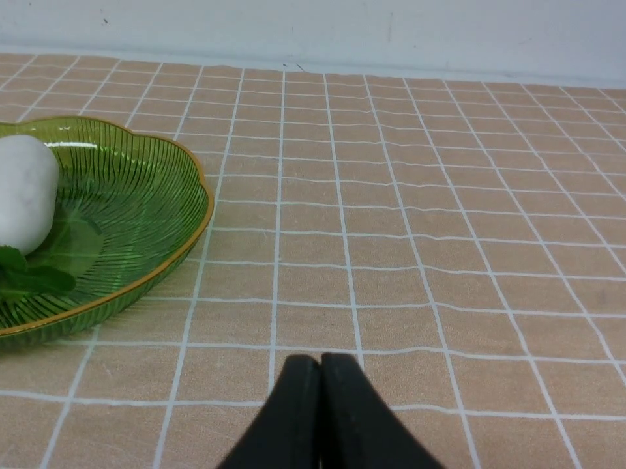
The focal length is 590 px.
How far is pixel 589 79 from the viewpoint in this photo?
70.7cm

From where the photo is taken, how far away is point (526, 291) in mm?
370

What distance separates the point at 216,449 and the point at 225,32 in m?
0.544

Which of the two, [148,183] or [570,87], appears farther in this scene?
[570,87]

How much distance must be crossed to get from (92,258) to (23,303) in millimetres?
52

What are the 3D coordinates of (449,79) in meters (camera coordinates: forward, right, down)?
(0.694, 0.158, -0.180)

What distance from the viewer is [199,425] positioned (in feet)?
0.877

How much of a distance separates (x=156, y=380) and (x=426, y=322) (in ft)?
0.498

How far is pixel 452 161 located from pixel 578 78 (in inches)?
11.62

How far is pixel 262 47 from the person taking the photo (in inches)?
27.49

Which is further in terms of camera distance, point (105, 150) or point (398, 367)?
point (105, 150)

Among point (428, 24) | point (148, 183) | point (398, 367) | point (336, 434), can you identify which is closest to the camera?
point (336, 434)

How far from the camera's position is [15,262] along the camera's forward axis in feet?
1.060

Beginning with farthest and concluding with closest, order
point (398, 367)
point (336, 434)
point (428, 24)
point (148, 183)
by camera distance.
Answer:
point (428, 24), point (148, 183), point (398, 367), point (336, 434)

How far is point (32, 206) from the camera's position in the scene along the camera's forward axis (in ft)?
1.136

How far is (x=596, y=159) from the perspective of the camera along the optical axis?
0.538 meters

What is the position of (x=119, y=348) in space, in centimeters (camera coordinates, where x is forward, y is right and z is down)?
(30.3, -10.0, 5.9)

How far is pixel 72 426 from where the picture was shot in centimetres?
26.2

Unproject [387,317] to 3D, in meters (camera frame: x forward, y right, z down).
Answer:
(0.339, 0.043, 0.048)

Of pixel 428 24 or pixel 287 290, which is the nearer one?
pixel 287 290

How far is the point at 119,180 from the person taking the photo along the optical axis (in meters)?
0.425

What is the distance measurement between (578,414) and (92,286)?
0.883 ft

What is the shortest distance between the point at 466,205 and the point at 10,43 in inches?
22.40
